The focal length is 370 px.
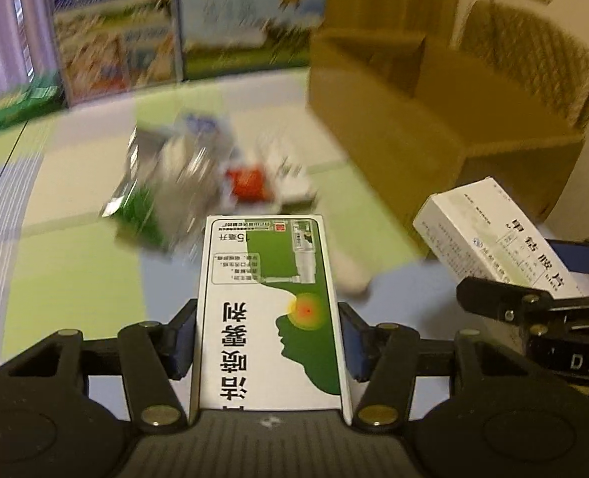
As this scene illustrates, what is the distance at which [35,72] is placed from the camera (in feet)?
3.738

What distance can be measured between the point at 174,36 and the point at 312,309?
1.959ft

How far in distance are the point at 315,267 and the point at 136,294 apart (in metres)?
0.221

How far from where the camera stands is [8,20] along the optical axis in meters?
0.936

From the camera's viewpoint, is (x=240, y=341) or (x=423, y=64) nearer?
(x=240, y=341)

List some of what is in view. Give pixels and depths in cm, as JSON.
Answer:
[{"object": "green-white box", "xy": [271, 314], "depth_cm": 13.0}]

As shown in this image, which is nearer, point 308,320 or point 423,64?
point 308,320

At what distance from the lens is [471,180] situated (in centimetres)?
28.7

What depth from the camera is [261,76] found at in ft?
2.159

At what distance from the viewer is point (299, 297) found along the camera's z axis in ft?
0.447

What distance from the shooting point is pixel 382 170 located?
0.389 meters

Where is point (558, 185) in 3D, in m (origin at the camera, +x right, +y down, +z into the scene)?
(0.313, -0.058, 0.356)

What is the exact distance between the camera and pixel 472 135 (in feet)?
1.648

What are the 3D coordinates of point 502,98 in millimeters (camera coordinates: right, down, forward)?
(285, -183, 421)

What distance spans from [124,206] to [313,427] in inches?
12.57

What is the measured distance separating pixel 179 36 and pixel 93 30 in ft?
0.499

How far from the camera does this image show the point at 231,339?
0.119 metres

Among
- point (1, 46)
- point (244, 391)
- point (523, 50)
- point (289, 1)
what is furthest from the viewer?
point (1, 46)
